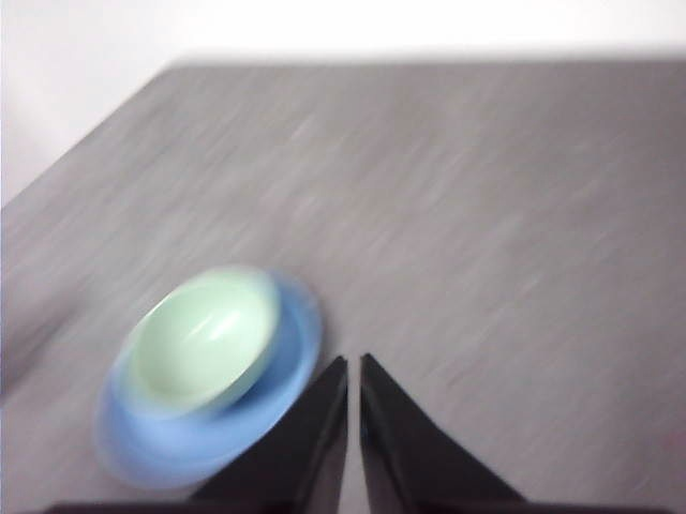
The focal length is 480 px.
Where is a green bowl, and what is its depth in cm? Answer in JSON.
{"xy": [200, 347], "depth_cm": 47.6}
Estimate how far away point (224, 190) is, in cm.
67.0
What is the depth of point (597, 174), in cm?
53.8
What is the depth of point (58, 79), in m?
1.077
